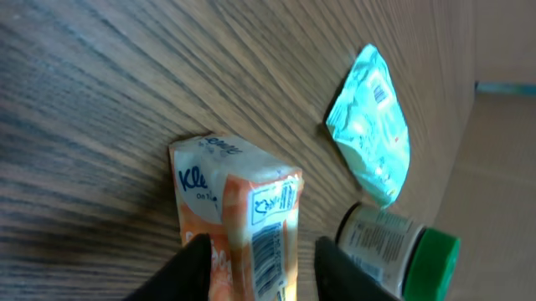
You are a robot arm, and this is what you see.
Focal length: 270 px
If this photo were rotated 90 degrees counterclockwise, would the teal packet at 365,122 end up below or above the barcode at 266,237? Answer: above
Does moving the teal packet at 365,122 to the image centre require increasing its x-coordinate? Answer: no
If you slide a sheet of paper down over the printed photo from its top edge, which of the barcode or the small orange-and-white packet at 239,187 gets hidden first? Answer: the small orange-and-white packet
